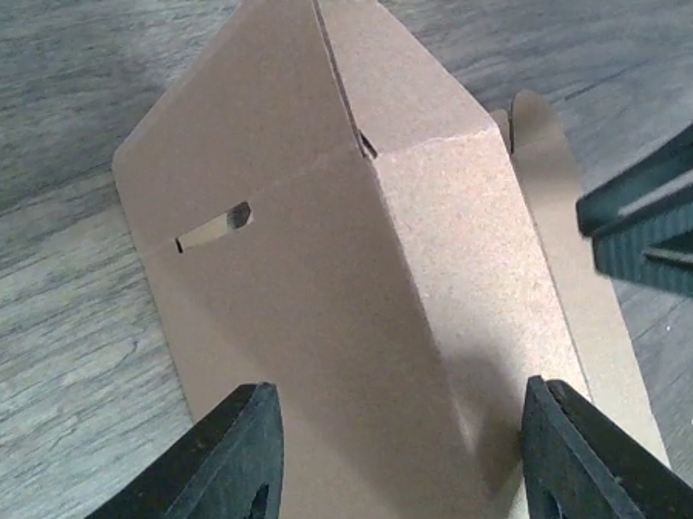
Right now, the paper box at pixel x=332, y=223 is 3.4 cm from the gripper tips.
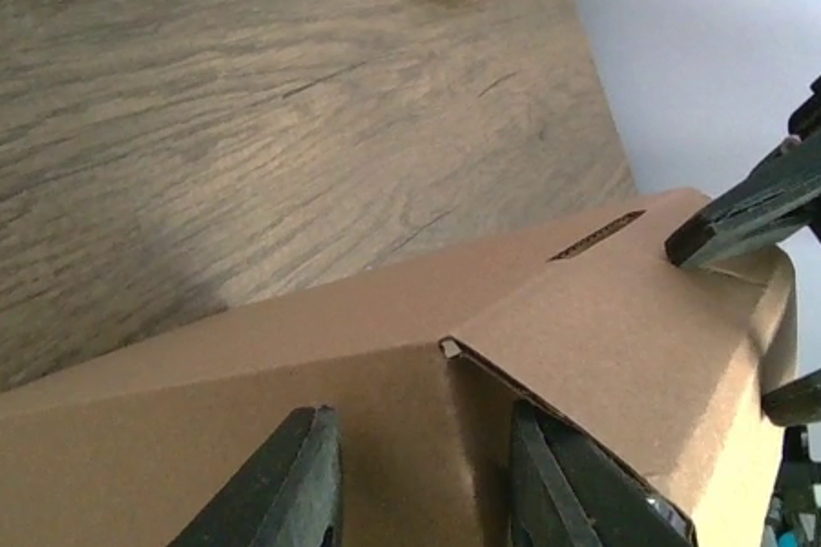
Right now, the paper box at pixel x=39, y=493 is 11.1 cm from the gripper tips.
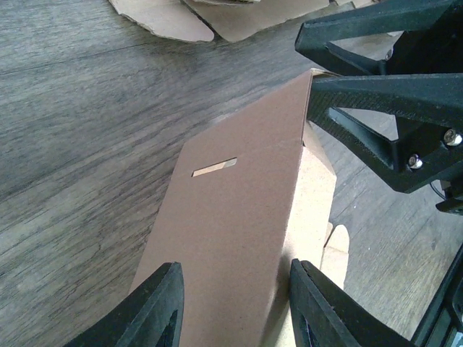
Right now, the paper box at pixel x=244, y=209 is 3.1 cm from the gripper tips.
